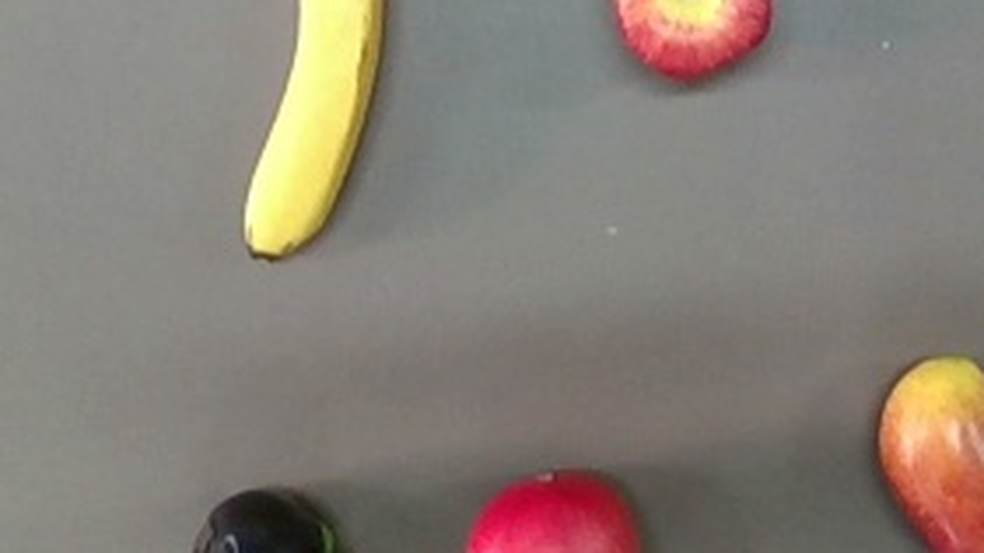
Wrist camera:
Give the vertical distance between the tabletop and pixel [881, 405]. Its height is 0 millimetres.
